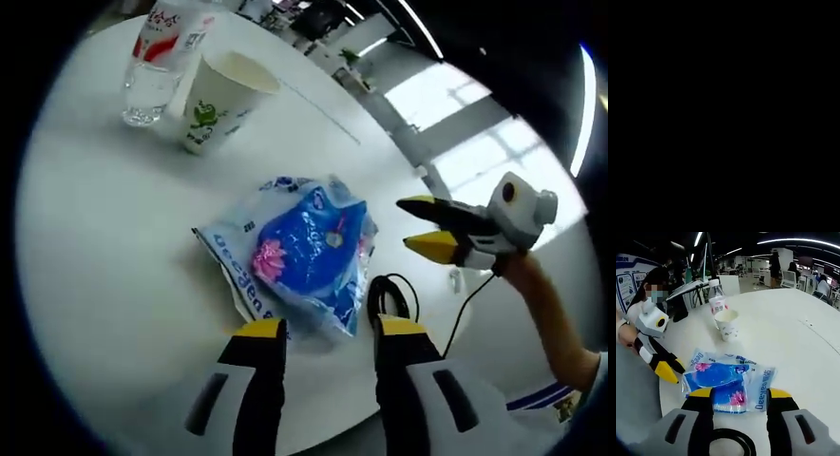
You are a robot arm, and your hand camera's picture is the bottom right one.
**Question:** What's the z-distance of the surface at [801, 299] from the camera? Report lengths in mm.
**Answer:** 512 millimetres

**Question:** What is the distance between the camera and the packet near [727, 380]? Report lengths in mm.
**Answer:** 167 millimetres

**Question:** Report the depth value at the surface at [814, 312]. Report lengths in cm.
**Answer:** 37.3 centimetres

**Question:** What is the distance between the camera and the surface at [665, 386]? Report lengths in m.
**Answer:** 0.225 metres

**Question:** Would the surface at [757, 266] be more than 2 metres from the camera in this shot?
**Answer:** Yes

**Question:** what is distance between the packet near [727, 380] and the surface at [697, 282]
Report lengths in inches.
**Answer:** 25.7 inches

